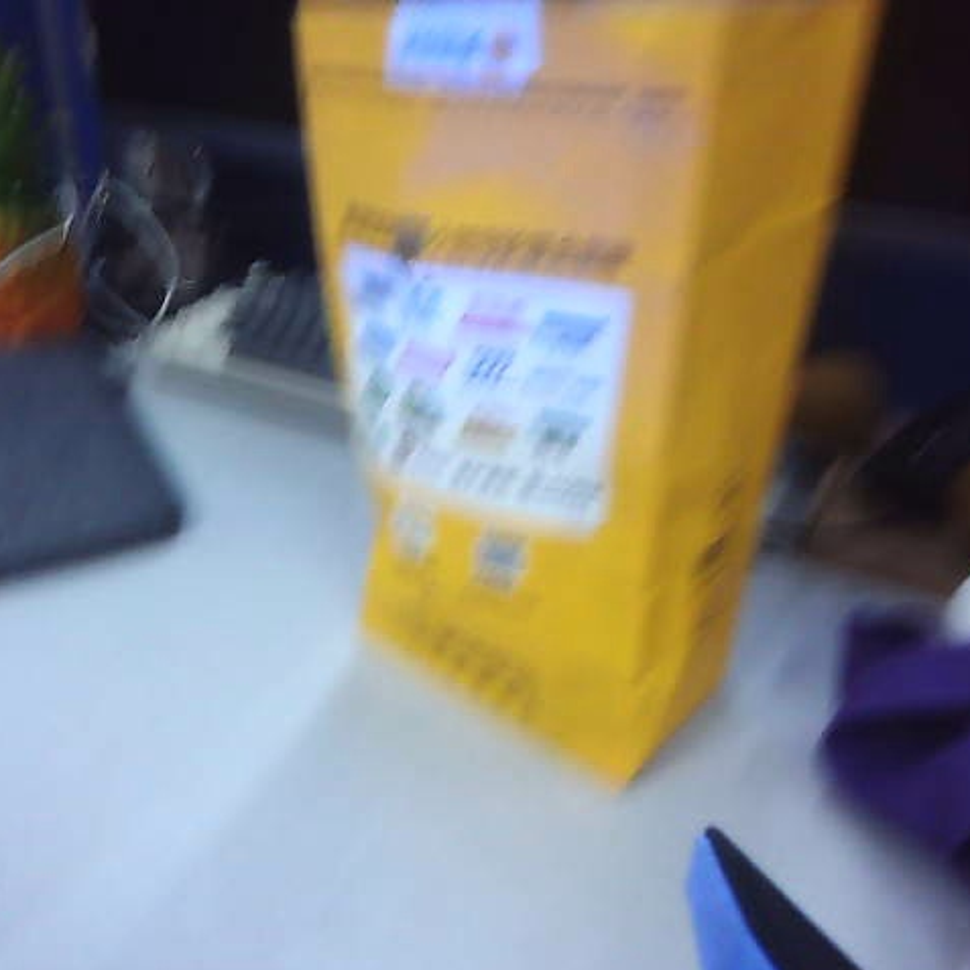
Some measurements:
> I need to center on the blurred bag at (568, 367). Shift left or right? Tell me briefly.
Right, no doubt.
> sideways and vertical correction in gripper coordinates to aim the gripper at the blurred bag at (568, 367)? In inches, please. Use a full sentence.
It's 2.0 inches right and 1.7 inches down in the gripper's frame.
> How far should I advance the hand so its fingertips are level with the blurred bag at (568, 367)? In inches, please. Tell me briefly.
The blurred bag at (568, 367) is 8.6 inches ahead.
